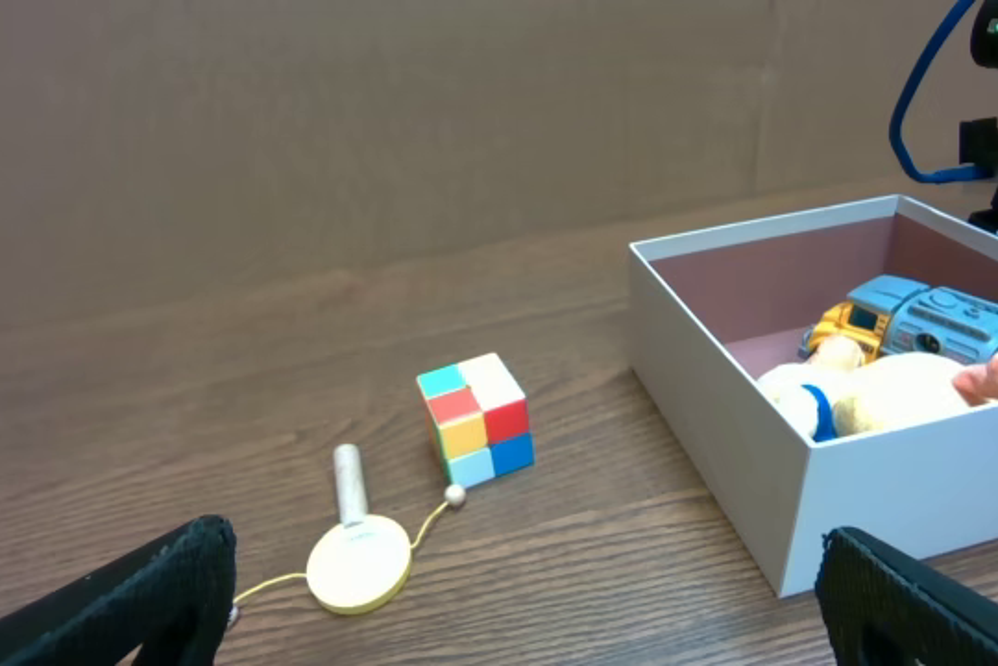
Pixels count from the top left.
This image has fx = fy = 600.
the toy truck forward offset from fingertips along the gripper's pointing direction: 22cm
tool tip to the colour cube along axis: 21cm
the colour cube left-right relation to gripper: left
